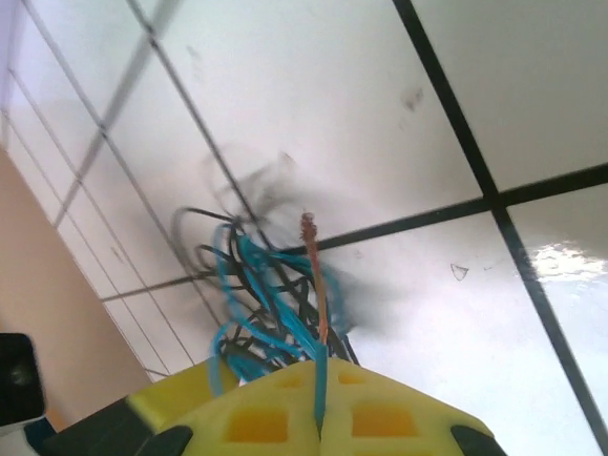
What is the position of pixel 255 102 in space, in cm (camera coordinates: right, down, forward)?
(-1.6, -4.2, 13.8)

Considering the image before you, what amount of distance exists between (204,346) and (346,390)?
0.248m

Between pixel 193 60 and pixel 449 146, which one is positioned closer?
pixel 449 146

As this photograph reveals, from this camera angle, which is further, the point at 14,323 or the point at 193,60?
the point at 14,323

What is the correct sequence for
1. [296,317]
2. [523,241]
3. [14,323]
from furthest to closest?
[14,323], [296,317], [523,241]

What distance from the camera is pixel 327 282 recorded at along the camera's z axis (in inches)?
6.23

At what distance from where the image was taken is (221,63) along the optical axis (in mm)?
141

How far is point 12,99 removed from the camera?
34.4 cm

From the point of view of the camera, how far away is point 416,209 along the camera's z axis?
0.371ft

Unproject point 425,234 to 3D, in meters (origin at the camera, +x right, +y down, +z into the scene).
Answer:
(0.034, 0.002, 0.115)

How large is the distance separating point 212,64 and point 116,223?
0.206 meters

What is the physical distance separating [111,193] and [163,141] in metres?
0.110

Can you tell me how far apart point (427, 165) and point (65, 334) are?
574mm

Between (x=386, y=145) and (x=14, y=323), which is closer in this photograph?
(x=386, y=145)

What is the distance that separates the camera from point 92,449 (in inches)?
5.89

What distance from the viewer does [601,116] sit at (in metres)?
0.074

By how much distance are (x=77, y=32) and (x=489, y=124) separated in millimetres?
205

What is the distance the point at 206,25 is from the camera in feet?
0.450

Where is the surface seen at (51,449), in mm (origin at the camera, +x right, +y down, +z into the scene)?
(-93, 81, 152)

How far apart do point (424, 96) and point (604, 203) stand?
0.143ft

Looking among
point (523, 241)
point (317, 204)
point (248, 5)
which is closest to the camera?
point (523, 241)

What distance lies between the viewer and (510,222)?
0.314 ft

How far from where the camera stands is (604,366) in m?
0.096
